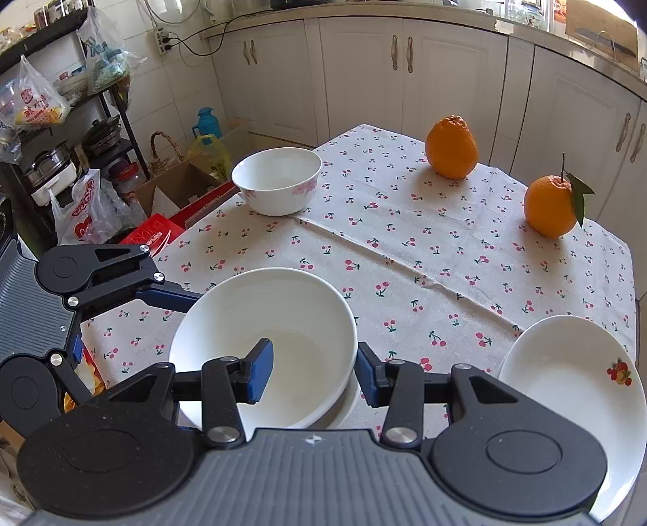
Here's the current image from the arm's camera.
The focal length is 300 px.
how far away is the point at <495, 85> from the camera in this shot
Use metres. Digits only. 0.68
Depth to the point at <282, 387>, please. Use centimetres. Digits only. 17
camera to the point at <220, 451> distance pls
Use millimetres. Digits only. 48
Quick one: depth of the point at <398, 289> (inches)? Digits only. 11
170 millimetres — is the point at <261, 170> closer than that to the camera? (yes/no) no
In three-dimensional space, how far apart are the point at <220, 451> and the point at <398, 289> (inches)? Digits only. 10
